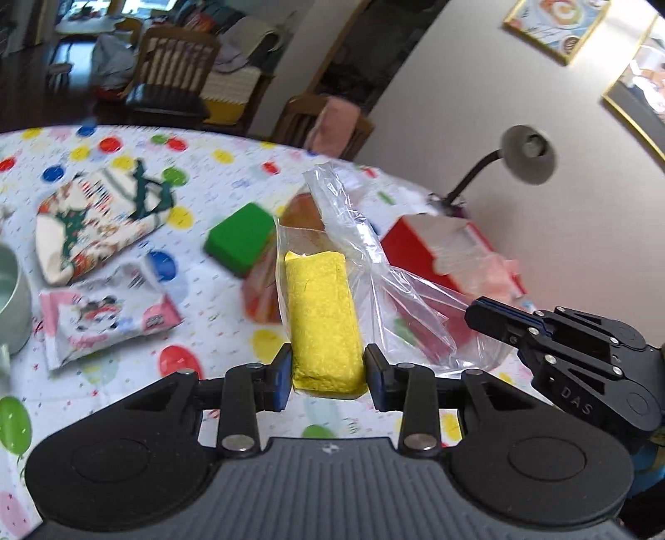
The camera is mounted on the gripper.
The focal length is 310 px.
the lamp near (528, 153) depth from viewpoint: 57.4 centimeters
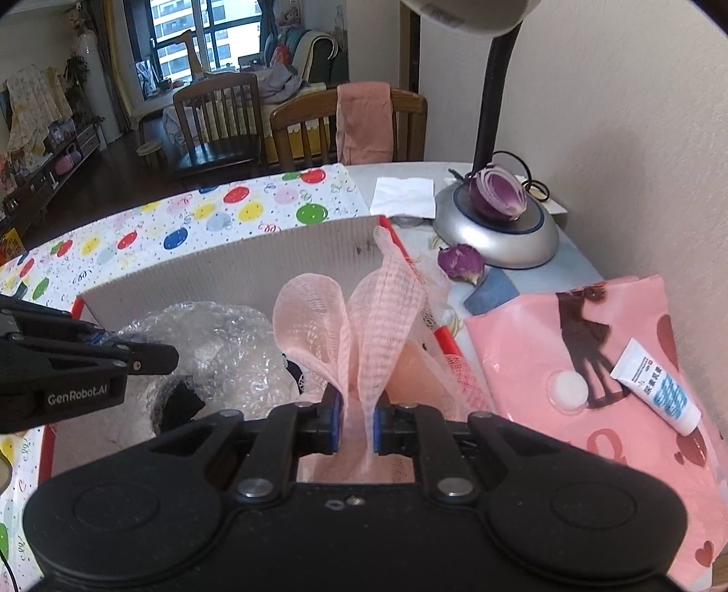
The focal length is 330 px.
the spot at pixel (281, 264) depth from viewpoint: 27.3 centimeters
